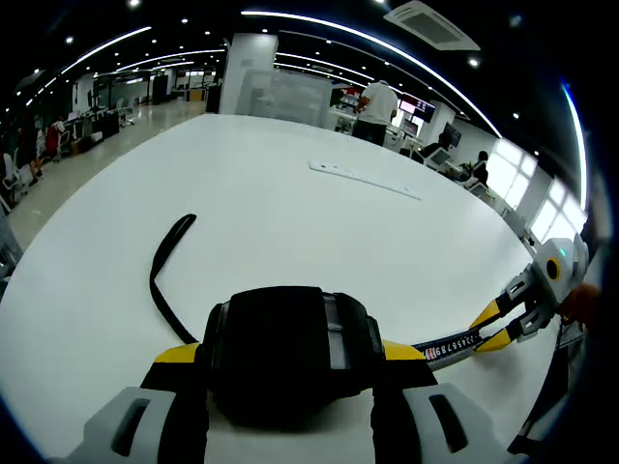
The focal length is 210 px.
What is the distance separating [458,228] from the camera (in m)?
0.357

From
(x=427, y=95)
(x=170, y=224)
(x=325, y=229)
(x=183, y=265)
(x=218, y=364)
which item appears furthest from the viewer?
(x=427, y=95)

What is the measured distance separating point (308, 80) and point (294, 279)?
1058 mm

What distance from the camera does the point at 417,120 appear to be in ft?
14.482

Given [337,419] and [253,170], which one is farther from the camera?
[253,170]

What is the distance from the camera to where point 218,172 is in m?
0.289

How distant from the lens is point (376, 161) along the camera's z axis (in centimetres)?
53.1

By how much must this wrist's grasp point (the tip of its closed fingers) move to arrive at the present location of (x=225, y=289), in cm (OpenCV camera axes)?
(-6.2, -2.4, 3.8)

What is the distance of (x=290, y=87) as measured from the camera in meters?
0.793

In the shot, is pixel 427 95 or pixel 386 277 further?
pixel 427 95

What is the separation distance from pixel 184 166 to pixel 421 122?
6616mm

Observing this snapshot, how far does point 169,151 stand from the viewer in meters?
0.332

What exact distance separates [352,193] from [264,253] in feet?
0.665

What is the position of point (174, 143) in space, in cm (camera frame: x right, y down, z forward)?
(-28.8, -23.8, 36.9)

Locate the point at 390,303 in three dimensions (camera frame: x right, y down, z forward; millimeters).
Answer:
(87, 54, 176)

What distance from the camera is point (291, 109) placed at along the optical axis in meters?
0.854

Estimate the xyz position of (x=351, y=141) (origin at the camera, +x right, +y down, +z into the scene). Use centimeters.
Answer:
(19.4, -38.5, 66.8)

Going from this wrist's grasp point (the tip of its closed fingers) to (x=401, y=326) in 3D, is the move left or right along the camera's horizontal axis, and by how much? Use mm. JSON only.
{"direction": "right", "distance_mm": 90}

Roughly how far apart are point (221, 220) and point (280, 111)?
90.3 centimetres

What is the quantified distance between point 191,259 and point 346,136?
773 mm

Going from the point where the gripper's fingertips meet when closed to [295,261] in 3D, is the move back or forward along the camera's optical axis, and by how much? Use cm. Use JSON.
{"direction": "forward", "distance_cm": 7.6}

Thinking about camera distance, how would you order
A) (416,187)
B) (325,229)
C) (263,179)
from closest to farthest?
(325,229) → (263,179) → (416,187)

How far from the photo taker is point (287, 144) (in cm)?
45.8

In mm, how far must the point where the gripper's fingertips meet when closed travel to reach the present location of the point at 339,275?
88

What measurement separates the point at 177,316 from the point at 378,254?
21.1 cm

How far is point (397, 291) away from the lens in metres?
0.189

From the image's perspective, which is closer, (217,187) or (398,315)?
(398,315)
